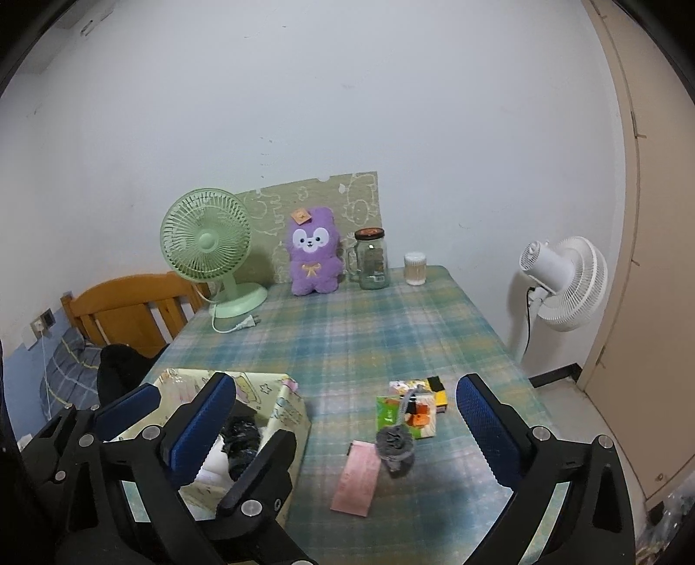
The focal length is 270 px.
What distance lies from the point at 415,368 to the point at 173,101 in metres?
0.949

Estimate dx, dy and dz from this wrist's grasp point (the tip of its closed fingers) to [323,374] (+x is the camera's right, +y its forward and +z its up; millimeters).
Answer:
(-37, 294, -85)

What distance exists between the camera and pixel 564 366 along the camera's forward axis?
39.89 inches

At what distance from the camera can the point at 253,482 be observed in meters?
0.075

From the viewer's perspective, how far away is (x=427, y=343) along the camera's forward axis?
452 millimetres

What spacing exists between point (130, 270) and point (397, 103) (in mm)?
1033

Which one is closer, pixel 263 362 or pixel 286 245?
pixel 263 362

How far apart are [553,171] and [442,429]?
0.865 meters

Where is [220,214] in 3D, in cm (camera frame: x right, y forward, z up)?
(-27.0, 51.1, 18.3)

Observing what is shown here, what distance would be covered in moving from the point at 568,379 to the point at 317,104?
1674 millimetres

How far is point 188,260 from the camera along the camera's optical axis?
516 millimetres

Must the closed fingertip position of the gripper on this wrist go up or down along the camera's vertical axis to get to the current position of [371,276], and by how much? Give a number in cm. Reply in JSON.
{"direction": "up", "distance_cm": 9.3}

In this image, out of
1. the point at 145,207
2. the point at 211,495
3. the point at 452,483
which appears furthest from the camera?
the point at 145,207

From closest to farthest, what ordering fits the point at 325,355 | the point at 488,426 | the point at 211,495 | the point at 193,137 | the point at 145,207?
1. the point at 488,426
2. the point at 211,495
3. the point at 325,355
4. the point at 193,137
5. the point at 145,207

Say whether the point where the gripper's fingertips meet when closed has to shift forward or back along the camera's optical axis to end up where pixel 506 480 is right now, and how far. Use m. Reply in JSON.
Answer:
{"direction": "back", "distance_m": 0.071}

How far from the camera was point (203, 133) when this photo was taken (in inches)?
22.64

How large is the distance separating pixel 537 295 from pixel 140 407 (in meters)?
0.856

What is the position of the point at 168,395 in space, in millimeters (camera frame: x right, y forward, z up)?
(-247, 298, -134)

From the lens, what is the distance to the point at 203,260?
528mm

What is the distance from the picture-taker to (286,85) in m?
0.528

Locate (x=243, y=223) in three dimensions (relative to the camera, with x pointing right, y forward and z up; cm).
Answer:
(-22.7, 55.2, 17.0)

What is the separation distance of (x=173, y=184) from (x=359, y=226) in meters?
0.584

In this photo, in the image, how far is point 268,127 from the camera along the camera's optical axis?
1.917 feet

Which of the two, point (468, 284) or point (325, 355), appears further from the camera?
point (468, 284)

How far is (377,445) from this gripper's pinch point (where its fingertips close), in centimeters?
16.7

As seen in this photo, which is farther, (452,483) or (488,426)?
(452,483)

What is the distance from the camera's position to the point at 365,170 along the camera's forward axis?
64.6 cm
